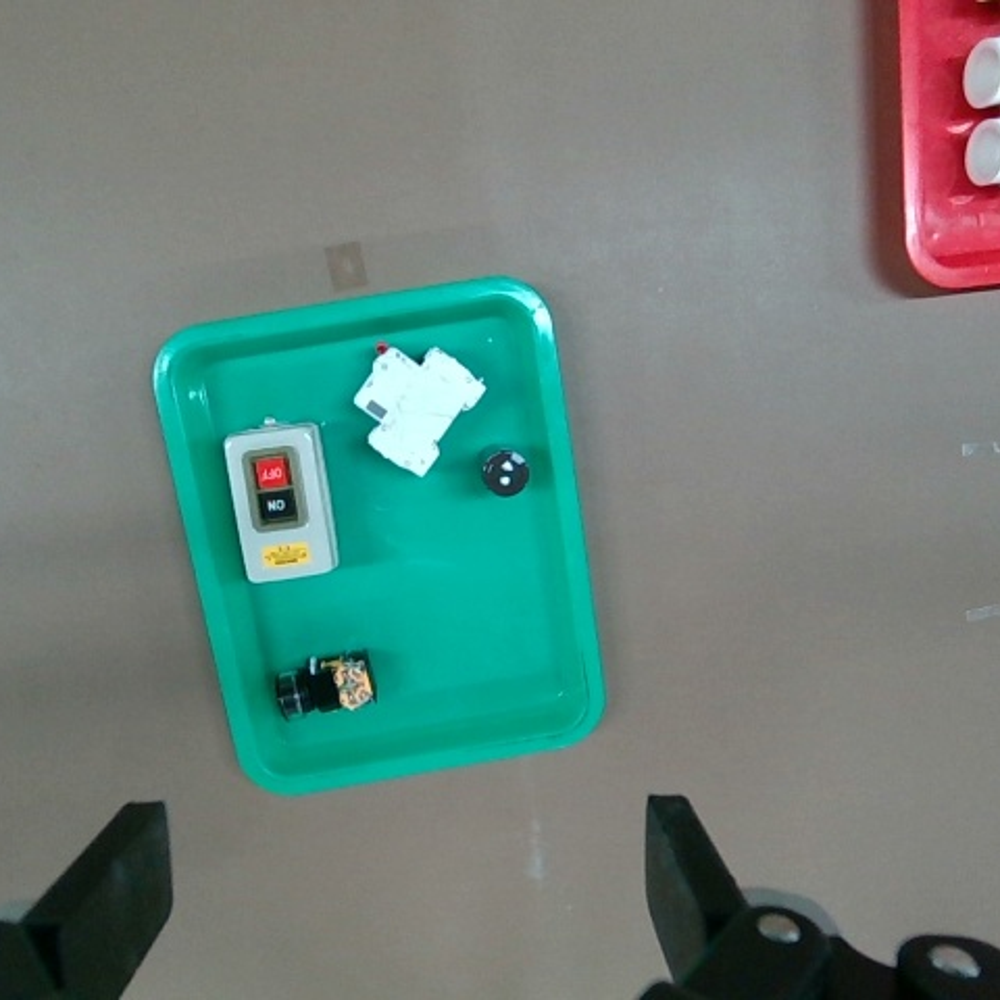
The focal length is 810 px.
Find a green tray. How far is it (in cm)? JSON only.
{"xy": [459, 584], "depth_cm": 58.4}
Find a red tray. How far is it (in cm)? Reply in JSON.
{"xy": [971, 238], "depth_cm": 55.8}
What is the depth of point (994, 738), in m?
0.628
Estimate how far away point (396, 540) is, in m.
0.576
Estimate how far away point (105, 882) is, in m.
0.122
